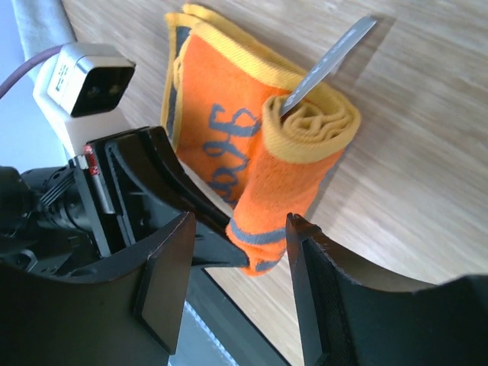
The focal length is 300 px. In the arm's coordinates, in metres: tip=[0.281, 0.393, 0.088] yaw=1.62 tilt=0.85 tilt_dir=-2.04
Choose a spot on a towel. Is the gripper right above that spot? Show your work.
Towel: pixel (264, 162)
Spot straight below the gripper: (279, 196)
Offset right in the picture ≈ -0.008 m
Offset up in the picture ≈ 0.019 m
Picture right, in the arm's axes = (cos(yaw), sin(yaw)) = (cos(1.62), sin(1.62)) = (-0.049, 0.999)
Picture up, in the arm's axes = (-sin(yaw), cos(yaw)) = (-0.999, -0.049)
Move = offset right × picture right + offset up × picture up = -0.008 × (-0.049, 0.999) + 0.019 × (-0.999, -0.049) = (-0.019, -0.009) m
Target = tip + move = (0.281, 0.393) + (-0.019, -0.009) = (0.262, 0.384) m
Distance to move = √((-0.019)² + (-0.009)²) = 0.021 m
Lined up (within 0.02 m)? 0.021 ≥ 0.02, so no
